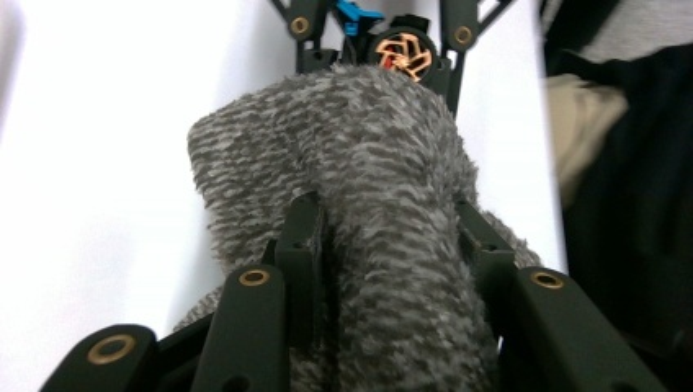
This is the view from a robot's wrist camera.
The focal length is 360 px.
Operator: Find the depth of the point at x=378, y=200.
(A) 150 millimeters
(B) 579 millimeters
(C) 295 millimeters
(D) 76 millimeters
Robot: D
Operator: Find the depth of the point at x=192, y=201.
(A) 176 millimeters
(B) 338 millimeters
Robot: A
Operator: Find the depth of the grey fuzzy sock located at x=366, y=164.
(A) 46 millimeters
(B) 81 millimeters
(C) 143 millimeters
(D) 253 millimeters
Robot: B
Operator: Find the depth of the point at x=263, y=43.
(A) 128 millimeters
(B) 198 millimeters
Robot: B
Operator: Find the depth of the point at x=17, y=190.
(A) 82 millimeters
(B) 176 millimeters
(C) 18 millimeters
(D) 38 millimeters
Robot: B
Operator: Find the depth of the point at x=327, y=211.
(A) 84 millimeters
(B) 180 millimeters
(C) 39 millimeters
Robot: A
